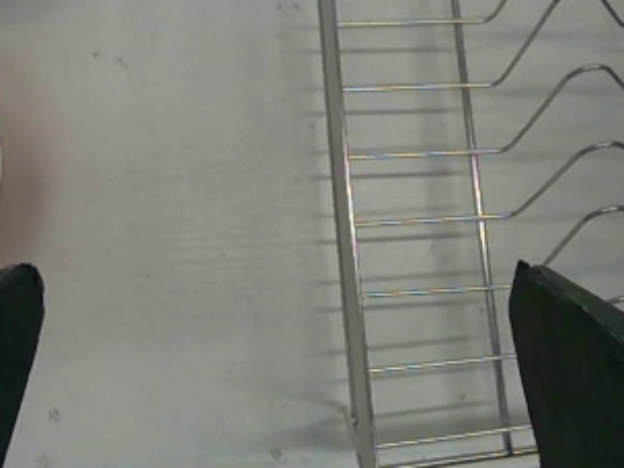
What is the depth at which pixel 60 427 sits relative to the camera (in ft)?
1.076

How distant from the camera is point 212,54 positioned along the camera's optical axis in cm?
36.0

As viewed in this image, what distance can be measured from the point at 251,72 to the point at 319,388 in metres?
0.144

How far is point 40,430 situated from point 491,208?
0.723 ft

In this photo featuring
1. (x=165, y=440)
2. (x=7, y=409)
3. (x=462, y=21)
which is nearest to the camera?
(x=7, y=409)

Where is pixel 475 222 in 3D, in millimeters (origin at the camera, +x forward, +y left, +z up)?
(375, -76, 6)

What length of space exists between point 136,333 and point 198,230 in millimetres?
50

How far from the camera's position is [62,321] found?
333 millimetres

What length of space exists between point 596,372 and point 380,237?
0.260 m

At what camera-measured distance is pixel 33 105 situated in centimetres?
34.2

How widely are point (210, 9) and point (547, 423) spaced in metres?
0.283

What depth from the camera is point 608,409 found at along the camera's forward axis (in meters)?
0.102

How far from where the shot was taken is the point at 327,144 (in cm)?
36.5

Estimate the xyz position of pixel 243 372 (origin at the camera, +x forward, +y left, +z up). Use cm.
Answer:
(34.5, 2.9, -5.9)

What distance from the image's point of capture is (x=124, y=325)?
338mm

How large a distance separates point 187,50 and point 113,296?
11.4 cm

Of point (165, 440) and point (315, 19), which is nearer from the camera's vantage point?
point (165, 440)

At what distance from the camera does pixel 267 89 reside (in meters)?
0.363

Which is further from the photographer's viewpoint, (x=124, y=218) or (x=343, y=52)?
(x=343, y=52)

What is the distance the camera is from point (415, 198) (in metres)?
0.370

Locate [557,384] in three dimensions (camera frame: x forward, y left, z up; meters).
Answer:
(0.122, -0.037, -0.023)

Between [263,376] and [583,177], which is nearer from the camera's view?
[263,376]

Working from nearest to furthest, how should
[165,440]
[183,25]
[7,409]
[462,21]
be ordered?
[7,409] → [165,440] → [183,25] → [462,21]
